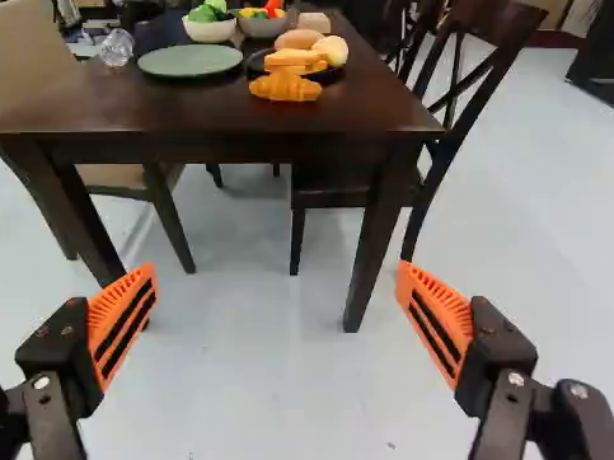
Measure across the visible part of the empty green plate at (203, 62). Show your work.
Actual span ≈ 24.7 cm
Edge pixels: (137, 62), (242, 62)
Span in the image = 242 - 137 = 105 px
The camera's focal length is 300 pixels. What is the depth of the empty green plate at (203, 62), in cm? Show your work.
Depth = focal length * actual span / span in the image = 300 * 24.7 / 105 = 70.6 cm
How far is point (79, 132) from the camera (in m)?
0.485
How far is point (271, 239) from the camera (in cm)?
122.4
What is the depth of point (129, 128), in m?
0.497
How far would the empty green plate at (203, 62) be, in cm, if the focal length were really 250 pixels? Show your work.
Depth = focal length * actual span / span in the image = 250 * 24.7 / 105 = 58.8 cm
